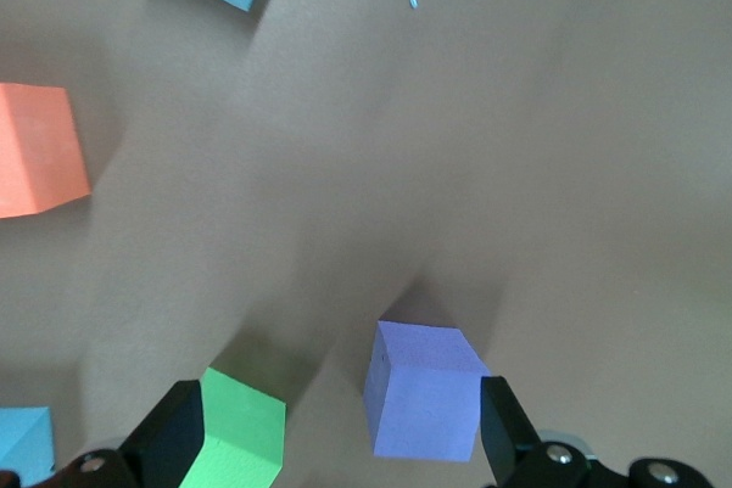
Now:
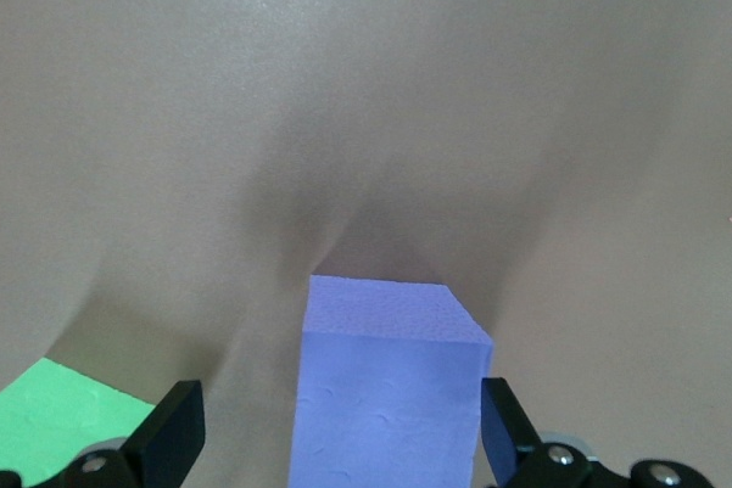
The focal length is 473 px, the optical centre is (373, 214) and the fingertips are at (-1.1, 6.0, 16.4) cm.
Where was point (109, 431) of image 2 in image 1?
[257, 414]
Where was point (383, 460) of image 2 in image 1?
[427, 435]
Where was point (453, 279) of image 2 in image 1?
[464, 324]
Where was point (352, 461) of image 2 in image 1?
[410, 435]
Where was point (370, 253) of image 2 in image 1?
[413, 308]
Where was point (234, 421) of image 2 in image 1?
[326, 409]
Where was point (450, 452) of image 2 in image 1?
[462, 431]
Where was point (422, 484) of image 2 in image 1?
[446, 448]
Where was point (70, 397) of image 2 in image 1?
[229, 392]
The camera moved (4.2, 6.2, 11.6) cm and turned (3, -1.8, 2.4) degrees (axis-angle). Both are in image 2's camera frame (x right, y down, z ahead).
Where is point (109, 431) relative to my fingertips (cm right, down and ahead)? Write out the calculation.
Match in image 1: (257, 414)
Lens distortion: small
With the camera's turn undone = (257, 414) rotated by (-3, 1.8, -2.4) degrees = (279, 447)
Parallax in x = 279 - 109 = 170 px
Pixels from centre = 279 - 373 = -94 px
Depth = (focal length * move right - pixels from centre * move ahead) / parallax = (473 * 4.2 - (-94) * 11.6) / 170 = (1986.6 - (-1090.4)) / 170 = 3077 / 170 = 18.1 cm
Right of the camera = (x - centre x) * depth / focal length = (109 - 373) * 18.1 / 473 = -10.1 cm
Down from the camera = (y - centre y) * depth / focal length = (431 - 214) * 18.1 / 473 = 8.3 cm
From the fingertips = (right, down, depth) - fingertips = (-10.1, 8.3, 18.1) - (-1.1, 6.0, 16.4) = (-9.0, 2.3, 1.7) cm
Between the fingers? no
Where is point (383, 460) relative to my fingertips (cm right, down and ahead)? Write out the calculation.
Match in image 1: (427, 435)
Lens distortion: small
With the camera's turn undone = (427, 435) rotated by (-3, 1.8, -2.4) degrees = (454, 464)
Parallax in x = 454 - 383 = 71 px
Pixels from centre = 454 - 373 = 81 px
Depth = (focal length * move right - pixels from centre * move ahead) / parallax = (473 * 4.2 - 81 * 11.6) / 71 = (1986.6 - 939.6) / 71 = 1047 / 71 = 14.7 cm
Right of the camera = (x - centre x) * depth / focal length = (383 - 373) * 14.7 / 473 = 0.3 cm
Down from the camera = (y - centre y) * depth / focal length = (460 - 214) * 14.7 / 473 = 7.6 cm
From the fingertips = (right, down, depth) - fingertips = (0.3, 7.6, 14.7) - (-1.1, 6.0, 16.4) = (1.4, 1.6, -1.7) cm
Between the fingers? maybe
